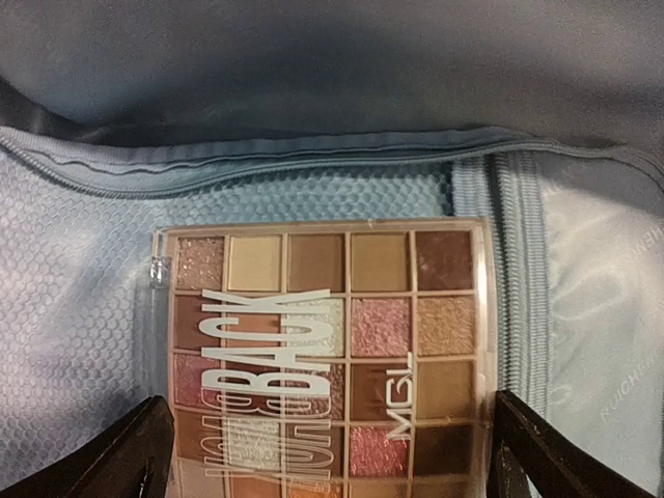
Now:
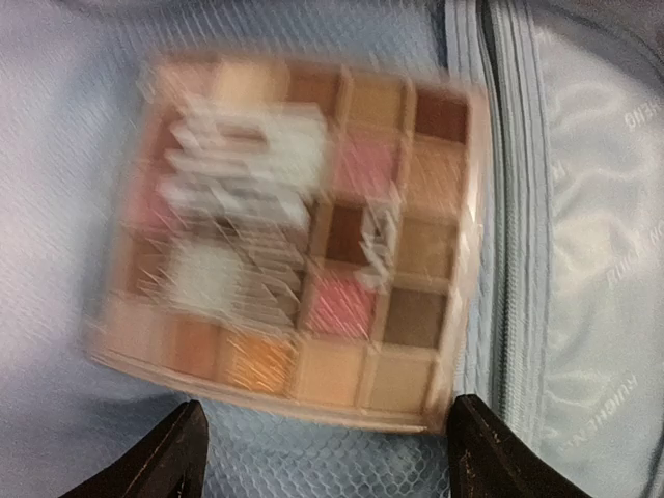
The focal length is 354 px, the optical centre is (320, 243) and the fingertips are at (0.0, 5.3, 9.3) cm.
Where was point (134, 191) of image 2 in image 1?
[172, 375]
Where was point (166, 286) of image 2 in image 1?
[219, 455]
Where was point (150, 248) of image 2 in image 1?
[200, 425]
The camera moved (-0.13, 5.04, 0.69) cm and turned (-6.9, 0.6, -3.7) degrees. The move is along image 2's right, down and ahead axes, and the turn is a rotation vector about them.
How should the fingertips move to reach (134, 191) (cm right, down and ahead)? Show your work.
Same point in image 1: (172, 375)
Lens distortion: too large to triangulate
Depth by eye ≈ 9.1 cm
Right of the camera ≈ -5.4 cm
Down from the camera ≈ -1.5 cm
Offset = (right, down, depth) − fingertips = (-5.4, -1.5, 9.1) − (0.0, 5.3, 9.3) = (-5.4, -6.8, -0.2) cm
Between the fingers? no
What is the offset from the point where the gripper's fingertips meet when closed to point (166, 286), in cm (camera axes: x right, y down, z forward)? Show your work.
Same point in image 1: (219, 455)
Lens distortion: too large to triangulate
Depth by eye ≈ 8.9 cm
Right of the camera ≈ -4.2 cm
Down from the camera ≈ 1.2 cm
Offset = (right, down, depth) − fingertips = (-4.2, 1.2, 8.9) − (0.0, 5.3, 9.3) = (-4.2, -4.1, -0.4) cm
Between the fingers? no
